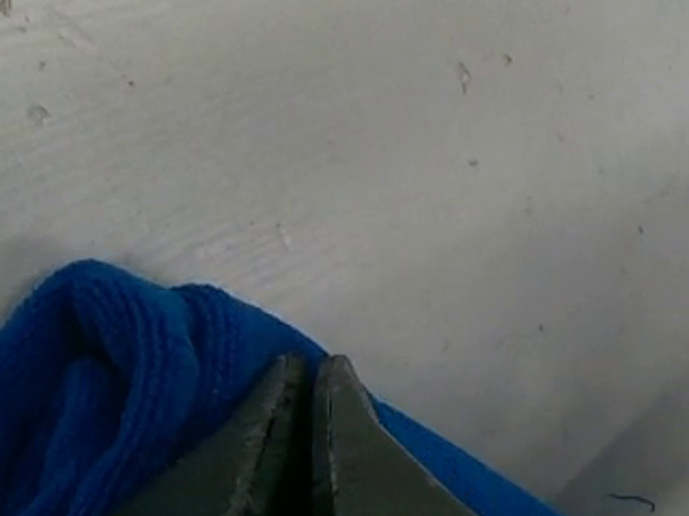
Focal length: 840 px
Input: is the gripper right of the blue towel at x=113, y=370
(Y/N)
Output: Y
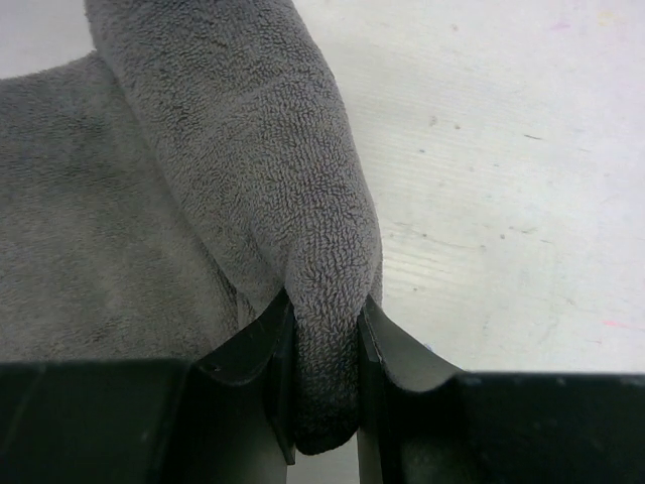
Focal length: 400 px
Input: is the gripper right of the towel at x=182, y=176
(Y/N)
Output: Y
